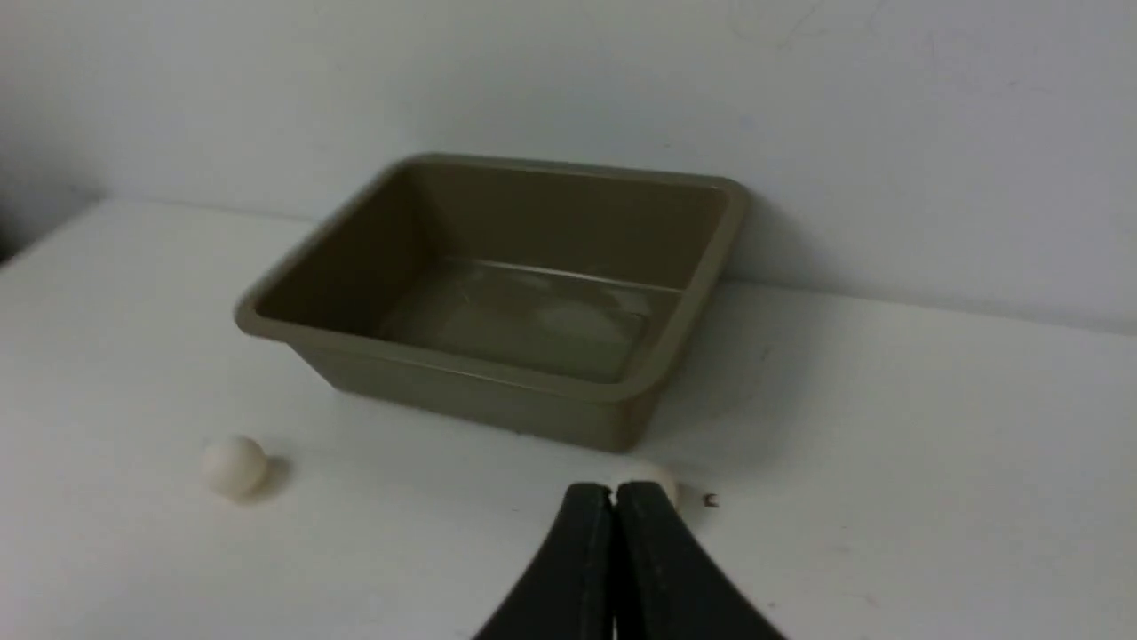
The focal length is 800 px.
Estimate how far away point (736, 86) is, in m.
0.500
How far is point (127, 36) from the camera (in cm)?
67.2
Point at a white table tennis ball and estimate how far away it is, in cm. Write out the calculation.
Position in the image: (234, 460)
Opposite edges: (218, 440), (249, 491)
Apparent span = sqrt((249 - 218)**2 + (491 - 440)**2) = 60 px
Actual span ~ 3.6 cm
Depth = focal length * actual span / apparent span = 800 * 3.6 / 60 = 48.0 cm
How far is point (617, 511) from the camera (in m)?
0.104
